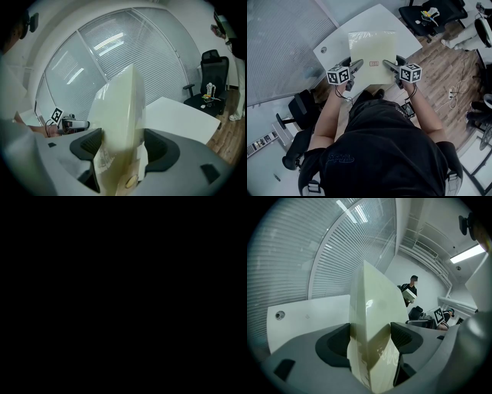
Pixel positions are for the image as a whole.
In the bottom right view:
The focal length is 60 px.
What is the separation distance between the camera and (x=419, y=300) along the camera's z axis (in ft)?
6.715

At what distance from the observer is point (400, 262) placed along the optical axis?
208.5cm

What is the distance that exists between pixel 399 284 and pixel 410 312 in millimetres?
1336

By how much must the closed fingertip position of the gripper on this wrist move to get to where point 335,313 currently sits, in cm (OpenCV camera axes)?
(-25.4, 7.7, 26.1)

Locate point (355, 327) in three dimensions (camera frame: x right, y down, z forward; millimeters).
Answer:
(-22, 49, 78)

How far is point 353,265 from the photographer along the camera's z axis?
23.57 inches

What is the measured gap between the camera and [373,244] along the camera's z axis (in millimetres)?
622

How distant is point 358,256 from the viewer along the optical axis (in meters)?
0.567

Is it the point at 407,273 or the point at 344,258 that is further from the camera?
the point at 407,273

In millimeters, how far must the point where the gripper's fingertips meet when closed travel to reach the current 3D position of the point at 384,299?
49

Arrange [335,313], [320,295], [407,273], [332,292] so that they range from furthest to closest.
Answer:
[407,273] > [332,292] > [320,295] > [335,313]

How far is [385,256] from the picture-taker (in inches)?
47.37

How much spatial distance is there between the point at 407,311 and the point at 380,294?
111.48 inches

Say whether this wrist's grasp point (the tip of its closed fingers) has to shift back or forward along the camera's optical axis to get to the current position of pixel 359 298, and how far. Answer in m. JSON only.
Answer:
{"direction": "back", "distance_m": 0.019}

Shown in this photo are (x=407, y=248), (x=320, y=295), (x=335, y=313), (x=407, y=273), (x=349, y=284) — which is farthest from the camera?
(x=407, y=273)

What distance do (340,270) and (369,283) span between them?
51.6 centimetres

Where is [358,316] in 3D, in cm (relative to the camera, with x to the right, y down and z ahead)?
(-1.6, 3.2, 8.0)

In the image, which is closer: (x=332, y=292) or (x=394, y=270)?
(x=332, y=292)

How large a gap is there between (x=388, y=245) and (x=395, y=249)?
0.895m

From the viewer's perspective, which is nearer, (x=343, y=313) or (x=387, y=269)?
(x=343, y=313)

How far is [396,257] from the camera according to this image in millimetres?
2085

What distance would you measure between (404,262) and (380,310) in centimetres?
281.5

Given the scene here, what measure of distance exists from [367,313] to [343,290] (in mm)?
706

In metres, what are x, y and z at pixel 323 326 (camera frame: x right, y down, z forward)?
(-0.256, 0.176, 0.243)

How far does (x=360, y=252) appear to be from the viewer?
55.7cm

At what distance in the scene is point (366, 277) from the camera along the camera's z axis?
0.102 m

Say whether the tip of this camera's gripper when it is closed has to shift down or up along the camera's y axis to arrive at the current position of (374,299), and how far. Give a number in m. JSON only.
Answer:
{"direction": "up", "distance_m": 0.046}
